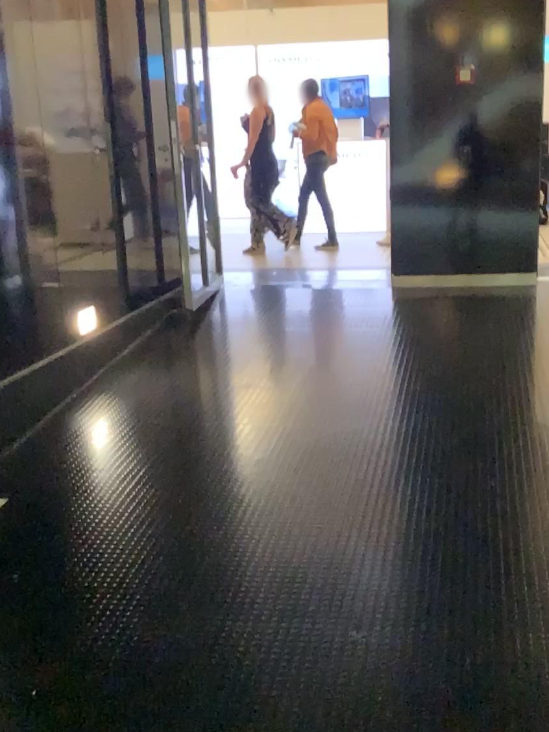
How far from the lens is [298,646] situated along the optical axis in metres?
2.95

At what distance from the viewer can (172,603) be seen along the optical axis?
3254mm

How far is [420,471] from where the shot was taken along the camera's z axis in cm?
419

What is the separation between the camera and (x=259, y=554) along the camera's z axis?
140 inches

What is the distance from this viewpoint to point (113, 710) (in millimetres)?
2697

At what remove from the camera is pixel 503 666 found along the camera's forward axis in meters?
2.78

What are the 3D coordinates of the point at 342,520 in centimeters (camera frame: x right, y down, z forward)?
(25, 57, 378)

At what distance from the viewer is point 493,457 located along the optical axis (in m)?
4.29

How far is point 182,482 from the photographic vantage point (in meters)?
4.27

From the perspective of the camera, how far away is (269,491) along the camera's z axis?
13.5 ft
